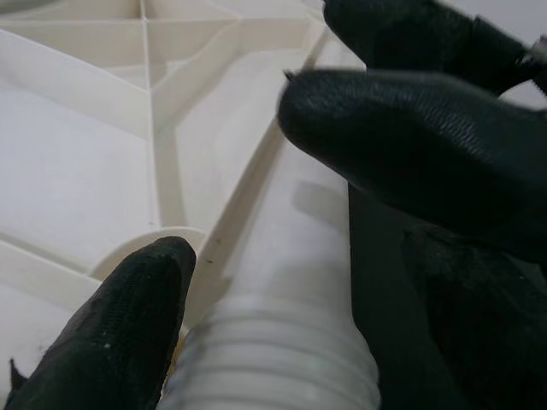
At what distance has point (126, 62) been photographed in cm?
23.2

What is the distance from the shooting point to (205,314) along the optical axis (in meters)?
0.11

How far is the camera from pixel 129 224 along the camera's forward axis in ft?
0.48

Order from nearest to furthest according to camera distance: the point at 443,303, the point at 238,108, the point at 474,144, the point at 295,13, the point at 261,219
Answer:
the point at 474,144, the point at 443,303, the point at 261,219, the point at 238,108, the point at 295,13

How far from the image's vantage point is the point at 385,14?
11.0cm

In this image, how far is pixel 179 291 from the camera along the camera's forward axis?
0.09 m

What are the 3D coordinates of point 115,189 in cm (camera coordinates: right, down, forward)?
(-7.4, -0.8, 15.9)

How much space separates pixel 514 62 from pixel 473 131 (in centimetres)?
7.7

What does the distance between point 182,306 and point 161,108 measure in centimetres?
14.1

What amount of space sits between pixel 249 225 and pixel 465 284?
96mm

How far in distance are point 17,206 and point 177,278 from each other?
0.337 ft

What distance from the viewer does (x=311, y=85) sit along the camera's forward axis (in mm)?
58

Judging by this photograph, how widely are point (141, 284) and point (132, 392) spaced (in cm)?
2.0

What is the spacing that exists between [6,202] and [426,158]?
6.33 inches

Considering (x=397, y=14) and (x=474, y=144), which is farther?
(x=397, y=14)

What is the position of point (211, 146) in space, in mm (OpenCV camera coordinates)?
(-38, -35, 201)

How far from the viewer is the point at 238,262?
136 millimetres

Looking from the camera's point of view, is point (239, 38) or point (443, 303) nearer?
point (443, 303)

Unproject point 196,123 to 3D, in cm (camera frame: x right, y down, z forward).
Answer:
(-4.9, -5.0, 20.8)

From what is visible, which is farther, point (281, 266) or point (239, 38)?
point (239, 38)

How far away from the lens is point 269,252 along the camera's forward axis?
0.13 metres

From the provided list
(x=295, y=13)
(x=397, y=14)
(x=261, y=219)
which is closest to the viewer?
(x=397, y=14)

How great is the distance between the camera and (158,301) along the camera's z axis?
0.07 metres
